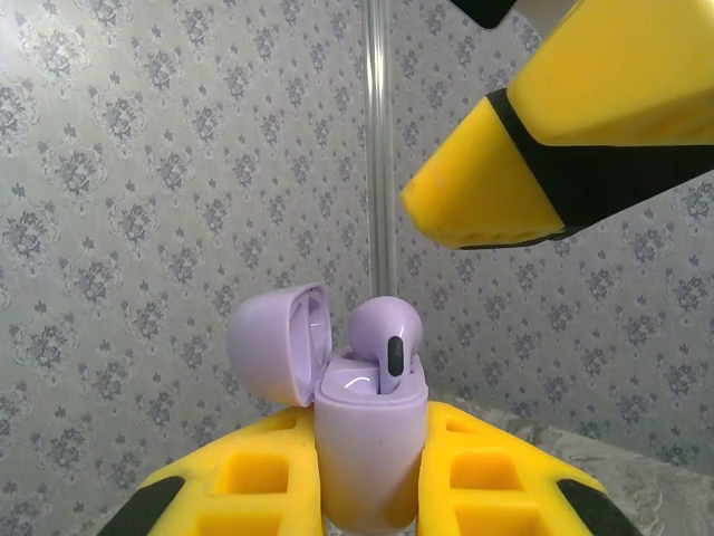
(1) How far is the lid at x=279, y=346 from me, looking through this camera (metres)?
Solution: 0.073 metres
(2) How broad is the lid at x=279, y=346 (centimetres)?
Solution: 2.0 centimetres
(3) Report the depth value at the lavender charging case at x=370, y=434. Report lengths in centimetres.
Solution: 6.8 centimetres
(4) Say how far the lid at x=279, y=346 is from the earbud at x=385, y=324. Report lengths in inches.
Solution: 0.7 inches
